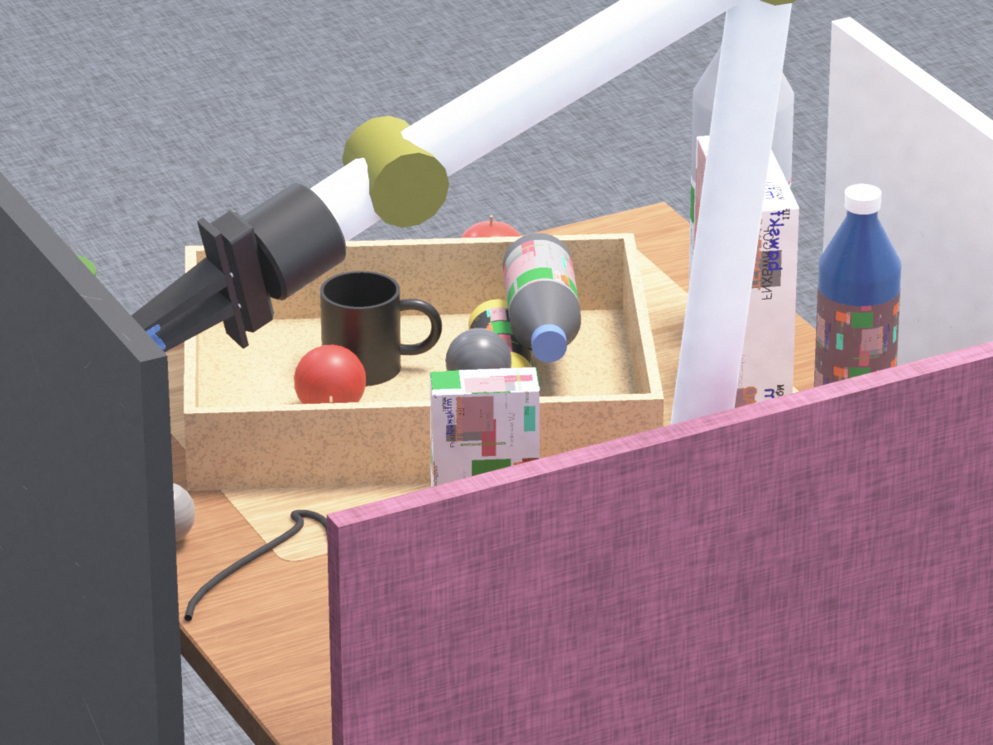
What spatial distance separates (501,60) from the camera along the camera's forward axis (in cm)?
627.0

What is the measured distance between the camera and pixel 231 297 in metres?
3.23

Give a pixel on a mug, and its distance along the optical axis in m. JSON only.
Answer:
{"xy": [371, 321], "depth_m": 3.827}

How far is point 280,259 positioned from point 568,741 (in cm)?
43.0

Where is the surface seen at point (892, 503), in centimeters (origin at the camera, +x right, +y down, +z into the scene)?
(30.1, 10.0, 336.4)

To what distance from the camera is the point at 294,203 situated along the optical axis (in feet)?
10.59

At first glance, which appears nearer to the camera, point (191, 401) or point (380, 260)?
point (191, 401)

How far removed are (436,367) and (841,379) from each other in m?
0.37

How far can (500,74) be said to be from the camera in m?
3.26

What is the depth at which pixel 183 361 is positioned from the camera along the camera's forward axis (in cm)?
390.3

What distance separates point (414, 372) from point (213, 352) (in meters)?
0.18

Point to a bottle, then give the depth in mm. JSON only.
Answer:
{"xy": [541, 295], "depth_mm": 3791}

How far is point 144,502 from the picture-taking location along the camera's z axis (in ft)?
10.00

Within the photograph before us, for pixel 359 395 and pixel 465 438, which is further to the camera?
pixel 359 395

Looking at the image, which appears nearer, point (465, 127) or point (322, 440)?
point (465, 127)

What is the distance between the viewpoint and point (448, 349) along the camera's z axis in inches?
147.75

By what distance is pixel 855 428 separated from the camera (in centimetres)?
331.3

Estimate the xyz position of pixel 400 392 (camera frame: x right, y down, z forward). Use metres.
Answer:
(-0.083, 0.018, 3.847)

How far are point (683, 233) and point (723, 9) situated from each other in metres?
0.89
